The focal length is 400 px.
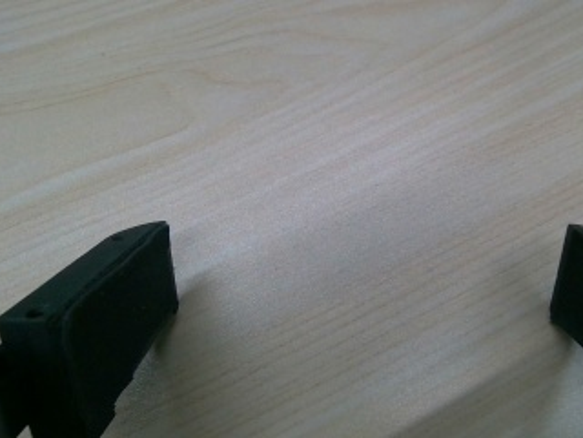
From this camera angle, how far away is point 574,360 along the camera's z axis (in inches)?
3.52

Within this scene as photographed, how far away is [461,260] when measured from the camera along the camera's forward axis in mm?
102

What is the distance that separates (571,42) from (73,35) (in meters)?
0.180

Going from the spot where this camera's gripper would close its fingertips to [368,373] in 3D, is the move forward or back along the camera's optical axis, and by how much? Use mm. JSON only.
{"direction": "back", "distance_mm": 19}

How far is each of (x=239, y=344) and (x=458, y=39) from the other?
0.125 m

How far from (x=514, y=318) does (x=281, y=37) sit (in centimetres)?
11.9

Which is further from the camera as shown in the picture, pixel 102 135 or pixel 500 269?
pixel 102 135

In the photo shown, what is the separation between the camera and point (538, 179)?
0.110 meters

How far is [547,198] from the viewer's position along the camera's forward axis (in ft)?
0.353

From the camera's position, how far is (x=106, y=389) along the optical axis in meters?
0.070

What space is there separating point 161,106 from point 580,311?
0.421ft

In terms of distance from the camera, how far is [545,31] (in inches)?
5.30

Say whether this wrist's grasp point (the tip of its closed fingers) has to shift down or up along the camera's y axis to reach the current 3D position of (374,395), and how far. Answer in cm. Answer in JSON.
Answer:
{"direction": "down", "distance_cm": 3.4}

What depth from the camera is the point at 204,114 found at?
0.131 meters

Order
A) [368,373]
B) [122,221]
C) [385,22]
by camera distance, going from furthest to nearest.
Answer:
[385,22]
[122,221]
[368,373]

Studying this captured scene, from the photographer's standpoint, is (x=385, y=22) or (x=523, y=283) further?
(x=385, y=22)

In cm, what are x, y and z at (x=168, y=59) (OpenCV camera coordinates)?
(-4.3, -5.6, 14.2)

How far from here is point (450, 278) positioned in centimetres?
10.1

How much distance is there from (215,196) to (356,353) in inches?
2.31

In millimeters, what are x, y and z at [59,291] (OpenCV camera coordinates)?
(-37, 11, 66)

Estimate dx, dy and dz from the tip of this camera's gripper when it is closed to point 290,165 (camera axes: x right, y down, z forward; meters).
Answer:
(-0.020, -0.024, 0.007)

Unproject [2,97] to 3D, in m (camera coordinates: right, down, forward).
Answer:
(-0.096, -0.040, 0.140)

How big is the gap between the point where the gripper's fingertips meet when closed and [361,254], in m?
0.007

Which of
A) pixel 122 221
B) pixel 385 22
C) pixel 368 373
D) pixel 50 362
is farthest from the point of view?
pixel 385 22

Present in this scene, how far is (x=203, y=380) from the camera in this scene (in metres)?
0.096

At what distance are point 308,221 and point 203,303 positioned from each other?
3.5 centimetres

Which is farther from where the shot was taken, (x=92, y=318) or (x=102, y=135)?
(x=102, y=135)
